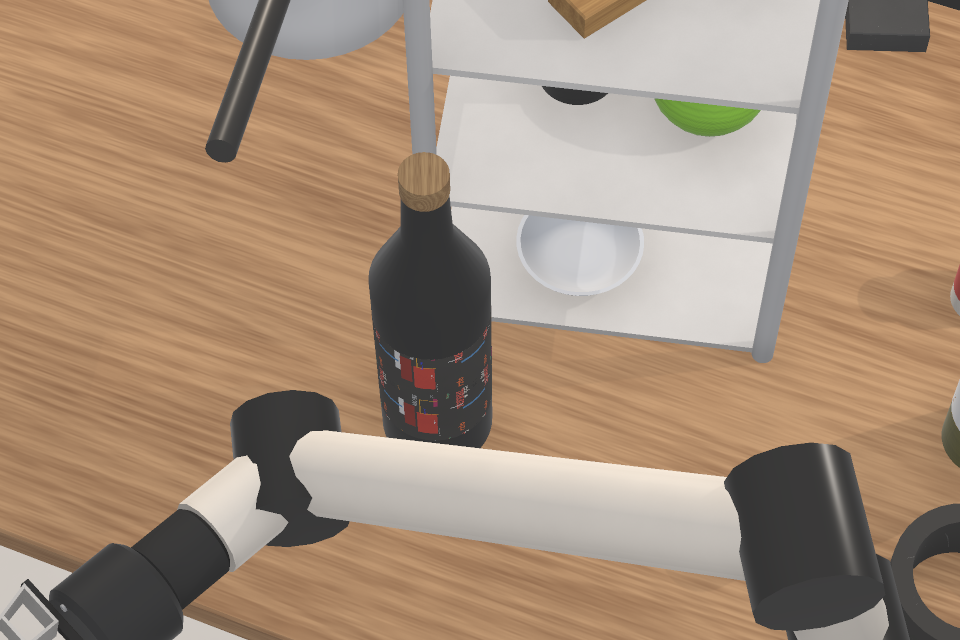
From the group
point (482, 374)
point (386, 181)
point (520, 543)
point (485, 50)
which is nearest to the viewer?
point (520, 543)

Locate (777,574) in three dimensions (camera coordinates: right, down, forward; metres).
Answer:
(0.148, 0.127, 1.104)

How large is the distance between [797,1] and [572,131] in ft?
0.641

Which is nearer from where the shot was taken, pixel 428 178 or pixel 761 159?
pixel 428 178

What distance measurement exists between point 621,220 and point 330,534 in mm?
277

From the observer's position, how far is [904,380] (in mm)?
1547

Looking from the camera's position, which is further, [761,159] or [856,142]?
[856,142]

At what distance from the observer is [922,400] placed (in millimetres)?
1538

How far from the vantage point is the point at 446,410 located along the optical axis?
144.7 centimetres

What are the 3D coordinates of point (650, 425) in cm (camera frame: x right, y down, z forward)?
(11.8, 7.3, 153.1)

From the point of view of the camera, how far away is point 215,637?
7.618 ft

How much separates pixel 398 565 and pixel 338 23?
1.406 ft

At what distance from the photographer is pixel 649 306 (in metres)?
1.572

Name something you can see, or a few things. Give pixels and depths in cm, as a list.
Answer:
- bottle (432,317): 135.0 cm
- box (887,25): 167.7 cm

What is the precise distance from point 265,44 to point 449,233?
1.050 ft

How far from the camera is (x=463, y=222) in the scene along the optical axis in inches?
63.35

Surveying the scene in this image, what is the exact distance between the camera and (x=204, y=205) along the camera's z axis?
1626mm

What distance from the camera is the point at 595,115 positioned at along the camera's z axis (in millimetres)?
1481
